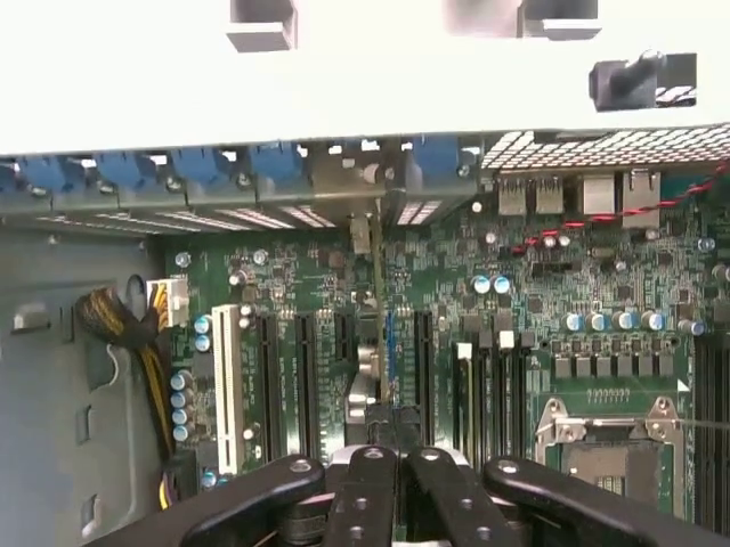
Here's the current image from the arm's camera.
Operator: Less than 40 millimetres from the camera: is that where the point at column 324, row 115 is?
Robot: no
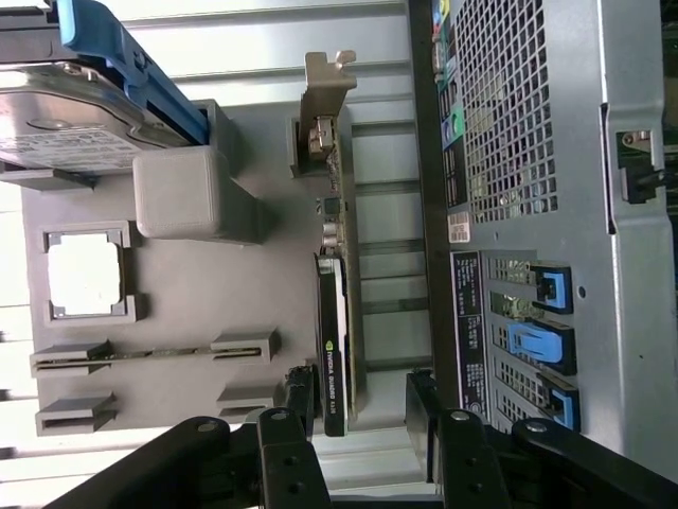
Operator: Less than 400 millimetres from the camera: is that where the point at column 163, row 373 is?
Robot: yes
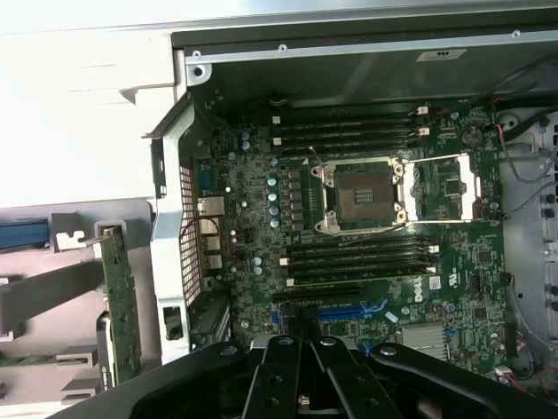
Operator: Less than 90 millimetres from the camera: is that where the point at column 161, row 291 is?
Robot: no
